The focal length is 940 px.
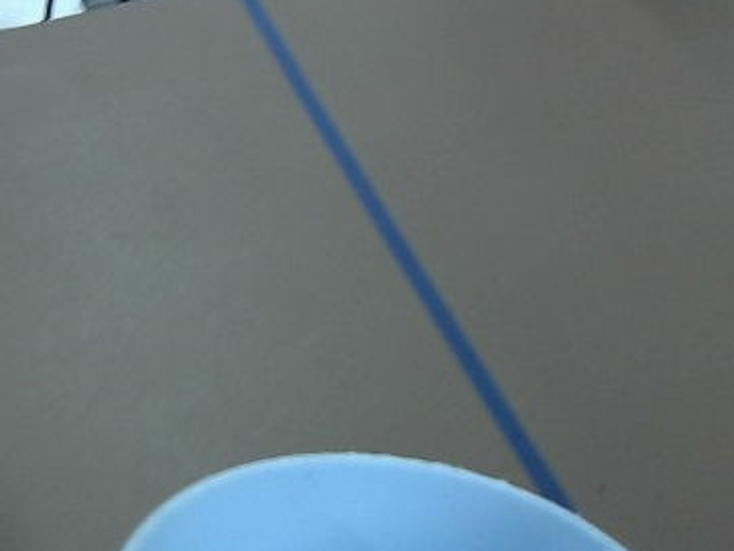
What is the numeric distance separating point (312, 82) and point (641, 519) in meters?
0.27

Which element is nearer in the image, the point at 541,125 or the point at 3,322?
the point at 3,322

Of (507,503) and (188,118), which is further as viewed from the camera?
(188,118)

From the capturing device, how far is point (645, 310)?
460 mm

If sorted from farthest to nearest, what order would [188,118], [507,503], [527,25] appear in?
[527,25] → [188,118] → [507,503]

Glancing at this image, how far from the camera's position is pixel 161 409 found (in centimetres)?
38.2

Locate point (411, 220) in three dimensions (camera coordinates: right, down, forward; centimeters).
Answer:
(2.2, -2.7, 46.5)

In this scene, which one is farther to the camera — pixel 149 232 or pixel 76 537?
pixel 149 232

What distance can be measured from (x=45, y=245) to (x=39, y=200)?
0.03m

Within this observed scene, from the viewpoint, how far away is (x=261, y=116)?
486 mm

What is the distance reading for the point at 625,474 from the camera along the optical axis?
0.41 metres

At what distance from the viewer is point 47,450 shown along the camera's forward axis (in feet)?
1.19

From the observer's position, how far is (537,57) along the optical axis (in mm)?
552

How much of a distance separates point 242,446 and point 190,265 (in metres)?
0.09

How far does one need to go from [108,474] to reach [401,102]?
25.7 centimetres

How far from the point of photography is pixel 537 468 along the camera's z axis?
40.1 cm

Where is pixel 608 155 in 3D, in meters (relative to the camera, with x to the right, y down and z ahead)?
(0.129, -0.065, 0.516)

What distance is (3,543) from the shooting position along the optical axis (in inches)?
13.34

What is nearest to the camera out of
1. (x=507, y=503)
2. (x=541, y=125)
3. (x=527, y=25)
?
(x=507, y=503)

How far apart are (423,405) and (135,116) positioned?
20.7 centimetres

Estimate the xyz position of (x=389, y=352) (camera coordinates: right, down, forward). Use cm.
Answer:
(1.0, 3.4, 42.0)

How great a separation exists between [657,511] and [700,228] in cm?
16.3

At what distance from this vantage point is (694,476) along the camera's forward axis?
413mm
